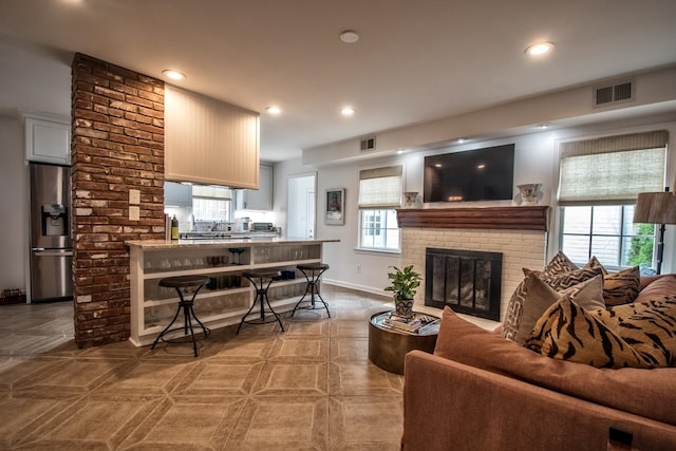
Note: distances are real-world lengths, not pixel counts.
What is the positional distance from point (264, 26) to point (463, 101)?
2.35m

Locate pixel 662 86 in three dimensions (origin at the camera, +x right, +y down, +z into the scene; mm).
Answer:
(2787, -1196, 2693)

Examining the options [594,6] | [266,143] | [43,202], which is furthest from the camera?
[266,143]

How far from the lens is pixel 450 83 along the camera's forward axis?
10.3 feet

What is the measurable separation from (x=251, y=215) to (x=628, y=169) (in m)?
6.47

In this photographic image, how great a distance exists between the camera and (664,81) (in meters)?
2.69

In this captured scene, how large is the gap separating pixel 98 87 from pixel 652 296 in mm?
4271

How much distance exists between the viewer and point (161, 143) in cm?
326

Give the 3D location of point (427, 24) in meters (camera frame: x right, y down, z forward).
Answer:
(0.63, -1.42, 2.22)

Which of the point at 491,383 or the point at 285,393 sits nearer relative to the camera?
the point at 491,383

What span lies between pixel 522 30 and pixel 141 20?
271 cm

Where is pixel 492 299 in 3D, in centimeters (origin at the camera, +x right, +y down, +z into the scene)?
(193, 92, 391)

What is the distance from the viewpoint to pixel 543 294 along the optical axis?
1222 mm

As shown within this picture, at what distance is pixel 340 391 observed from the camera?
226cm

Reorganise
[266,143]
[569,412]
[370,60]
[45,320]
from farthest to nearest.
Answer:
1. [266,143]
2. [45,320]
3. [370,60]
4. [569,412]

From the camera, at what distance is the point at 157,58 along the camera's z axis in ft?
9.05

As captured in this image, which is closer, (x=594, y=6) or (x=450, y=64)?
(x=594, y=6)

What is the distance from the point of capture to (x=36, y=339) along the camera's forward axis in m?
3.04

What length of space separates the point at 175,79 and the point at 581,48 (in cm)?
360

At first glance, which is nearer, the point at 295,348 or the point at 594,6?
the point at 594,6

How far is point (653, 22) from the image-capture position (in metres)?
2.12

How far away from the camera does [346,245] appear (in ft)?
19.1

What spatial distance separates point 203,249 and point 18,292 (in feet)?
10.4
